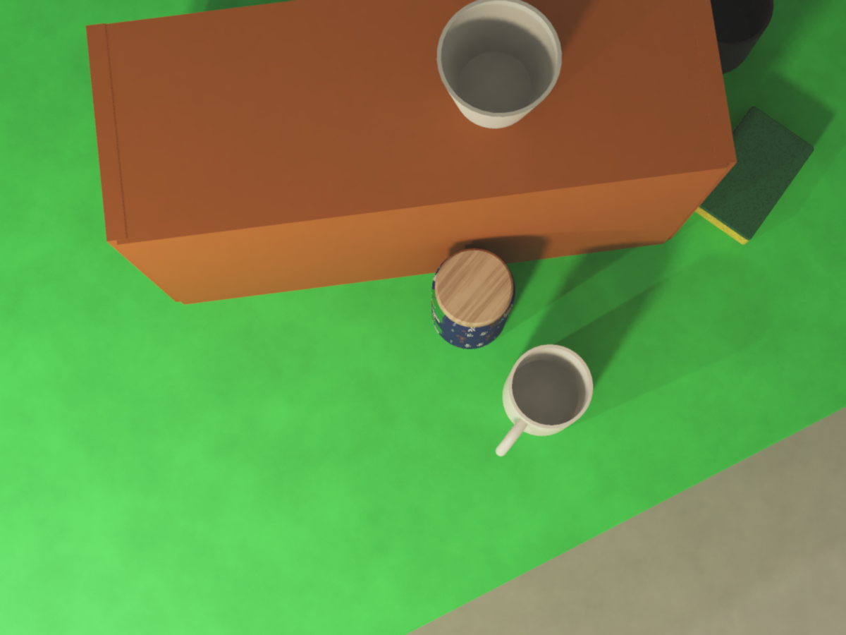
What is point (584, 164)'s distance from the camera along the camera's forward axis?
109.3 cm

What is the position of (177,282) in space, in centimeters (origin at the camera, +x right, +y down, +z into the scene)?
(-22.1, -3.1, 126.6)

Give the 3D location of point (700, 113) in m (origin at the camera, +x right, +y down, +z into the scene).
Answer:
(0.217, -0.159, 1.099)

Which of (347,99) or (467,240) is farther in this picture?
(467,240)

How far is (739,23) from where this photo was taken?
1418mm

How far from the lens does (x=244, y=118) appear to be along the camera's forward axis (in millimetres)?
1100

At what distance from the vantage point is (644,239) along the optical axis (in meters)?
1.35

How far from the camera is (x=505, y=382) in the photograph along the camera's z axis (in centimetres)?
134.1

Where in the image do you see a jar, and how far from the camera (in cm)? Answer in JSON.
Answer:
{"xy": [471, 298], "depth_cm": 122.8}

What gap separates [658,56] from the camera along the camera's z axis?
1106 millimetres

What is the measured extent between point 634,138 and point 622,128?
1.3 centimetres

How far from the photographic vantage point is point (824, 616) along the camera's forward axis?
6.465 feet

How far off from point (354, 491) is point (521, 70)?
1.524 feet

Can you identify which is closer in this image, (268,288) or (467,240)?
(467,240)

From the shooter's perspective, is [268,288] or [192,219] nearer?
[192,219]

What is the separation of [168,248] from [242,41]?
0.17 meters

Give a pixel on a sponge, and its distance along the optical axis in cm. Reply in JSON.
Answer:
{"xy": [755, 176], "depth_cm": 137.1}

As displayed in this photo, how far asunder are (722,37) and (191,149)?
0.60m

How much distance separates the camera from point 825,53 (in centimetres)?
141.7
